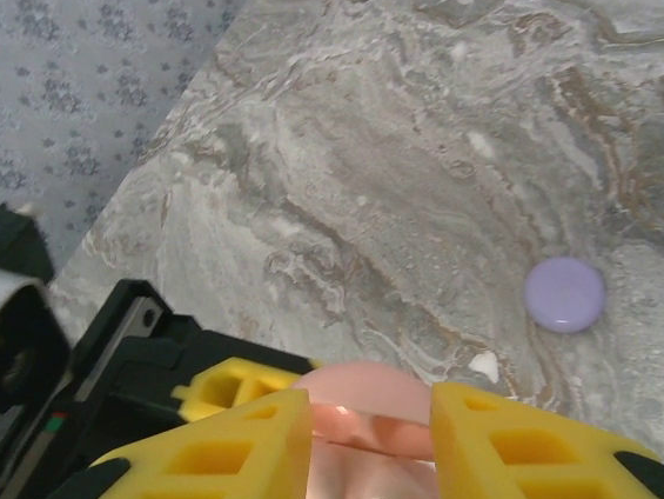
A vertical line sweeps across the photo from right to left. Which does it reach last, the lilac round disc or the pink lid?
The pink lid
Would it be a mistake to say the lilac round disc is farther from the camera than the pink lid?
No
If a robot misplaced the lilac round disc onto the pink lid's location, which direction in the image fixes it, right or left?
Right
Sorting objects by depth in ascending order, with depth measured from the camera, which comes last, the pink lid or the lilac round disc?
The lilac round disc
